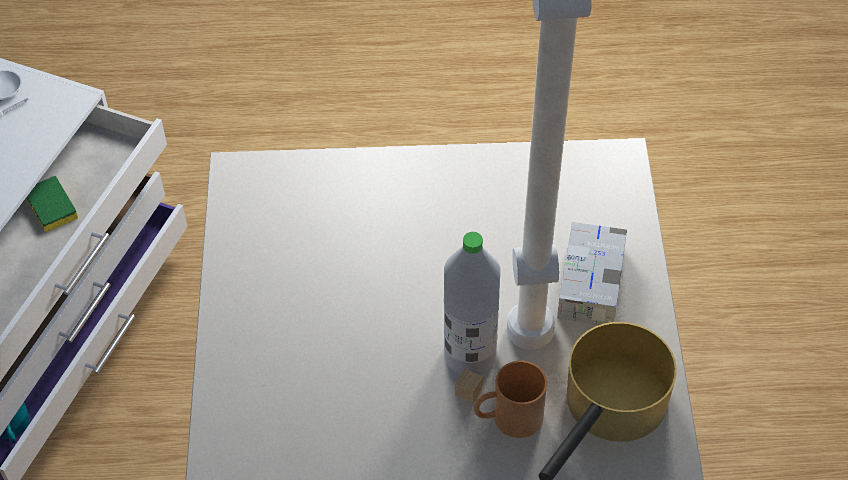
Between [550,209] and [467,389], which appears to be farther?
[467,389]

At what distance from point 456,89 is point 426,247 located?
1.32 m

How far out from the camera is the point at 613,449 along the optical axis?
2.31 m

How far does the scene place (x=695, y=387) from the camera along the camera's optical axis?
3.25 metres

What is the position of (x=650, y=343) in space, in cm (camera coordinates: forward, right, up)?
(235.5, 36.8, -16.8)

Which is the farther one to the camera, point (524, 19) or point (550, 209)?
point (524, 19)

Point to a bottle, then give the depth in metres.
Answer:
(471,307), 2.245 metres

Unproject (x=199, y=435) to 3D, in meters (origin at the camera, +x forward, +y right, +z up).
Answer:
(2.336, -0.362, -0.315)

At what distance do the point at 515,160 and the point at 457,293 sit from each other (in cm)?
52.9

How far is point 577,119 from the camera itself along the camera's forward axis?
3751mm

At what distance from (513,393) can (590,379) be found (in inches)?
5.19

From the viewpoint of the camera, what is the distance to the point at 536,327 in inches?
94.72

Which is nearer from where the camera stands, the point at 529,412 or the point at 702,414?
the point at 529,412

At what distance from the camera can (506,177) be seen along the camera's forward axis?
8.739ft

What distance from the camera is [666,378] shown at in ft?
7.72

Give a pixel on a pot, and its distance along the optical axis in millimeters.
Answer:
[615,387], 2377 millimeters

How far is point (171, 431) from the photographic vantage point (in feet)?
10.47

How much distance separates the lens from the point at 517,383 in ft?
7.68

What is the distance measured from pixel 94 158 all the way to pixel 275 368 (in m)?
0.96
